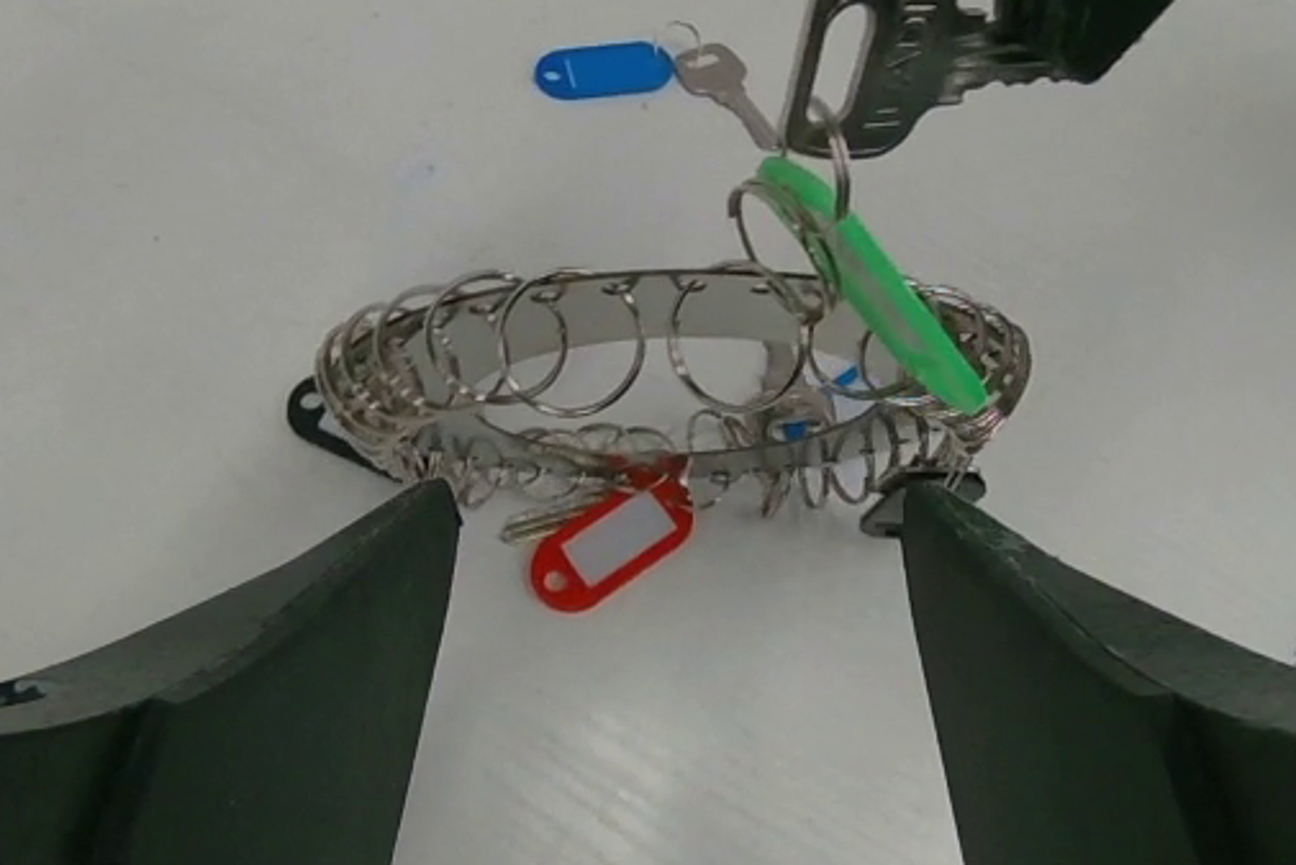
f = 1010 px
With respect to the green tag seen at (876, 291), the blue tag seen at (624, 68) is positioned to the left in the frame.
The horizontal direction the red-tagged key seen at (624, 535) must move in the image to reach the green tag seen at (876, 291) is right.
With the green tag seen at (876, 291) as reference, camera depth of the blue tag seen at (624, 68): farther.
Measured along the camera's axes, the move that sends the silver key seen at (712, 73) to where the red-tagged key seen at (624, 535) is comes to 26 millimeters left, 152 millimeters down and 86 millimeters back.
Along the image's vertical axis, the red-tagged key seen at (624, 535) is displaced from the green tag seen at (876, 291) in this direction: down.
